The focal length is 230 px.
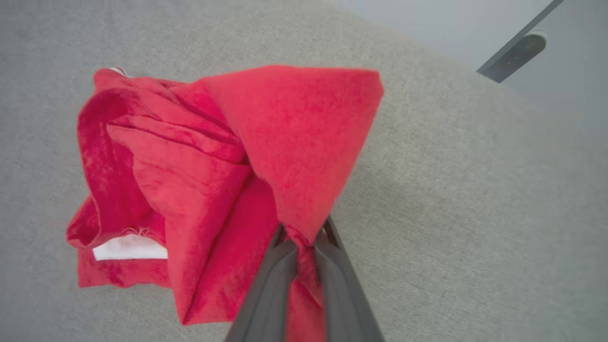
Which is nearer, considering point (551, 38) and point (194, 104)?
point (194, 104)

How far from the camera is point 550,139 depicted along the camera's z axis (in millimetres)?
227

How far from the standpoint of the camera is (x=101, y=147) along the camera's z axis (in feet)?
0.471

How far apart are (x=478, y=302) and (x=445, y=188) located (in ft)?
0.320

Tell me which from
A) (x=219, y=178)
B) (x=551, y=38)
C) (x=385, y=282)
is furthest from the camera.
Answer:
(x=551, y=38)

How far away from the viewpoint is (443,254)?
19.4 cm

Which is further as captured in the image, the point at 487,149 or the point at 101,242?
the point at 487,149

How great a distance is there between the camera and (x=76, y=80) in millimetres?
211

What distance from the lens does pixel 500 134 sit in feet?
0.741

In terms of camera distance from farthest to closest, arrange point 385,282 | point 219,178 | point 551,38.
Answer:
point 551,38, point 385,282, point 219,178

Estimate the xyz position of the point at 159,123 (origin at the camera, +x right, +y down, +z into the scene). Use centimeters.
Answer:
(-8.5, -2.8, 13.8)

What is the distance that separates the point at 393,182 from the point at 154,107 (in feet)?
0.611

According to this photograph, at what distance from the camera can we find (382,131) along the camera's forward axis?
0.707 ft

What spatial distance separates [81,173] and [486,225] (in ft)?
1.159

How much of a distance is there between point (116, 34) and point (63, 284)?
0.769ft

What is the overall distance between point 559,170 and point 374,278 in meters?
0.214

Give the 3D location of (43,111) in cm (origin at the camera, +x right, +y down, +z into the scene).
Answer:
(-24.0, -5.4, 20.4)

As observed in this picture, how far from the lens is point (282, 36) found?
0.237 metres

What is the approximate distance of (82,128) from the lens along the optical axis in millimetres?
140

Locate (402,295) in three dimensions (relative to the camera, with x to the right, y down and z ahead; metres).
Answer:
(0.080, 0.101, 0.187)

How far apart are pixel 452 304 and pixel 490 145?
0.493ft

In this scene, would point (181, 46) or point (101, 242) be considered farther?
point (181, 46)

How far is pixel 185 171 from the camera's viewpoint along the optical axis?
13.1 centimetres
